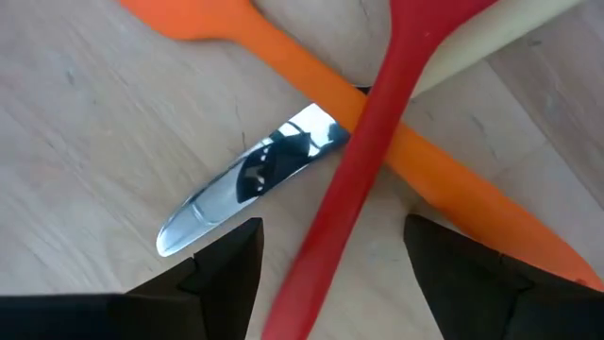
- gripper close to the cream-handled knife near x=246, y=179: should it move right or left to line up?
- left
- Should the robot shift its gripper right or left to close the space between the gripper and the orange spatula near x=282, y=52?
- left
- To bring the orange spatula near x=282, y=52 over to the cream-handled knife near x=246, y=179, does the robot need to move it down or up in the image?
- down
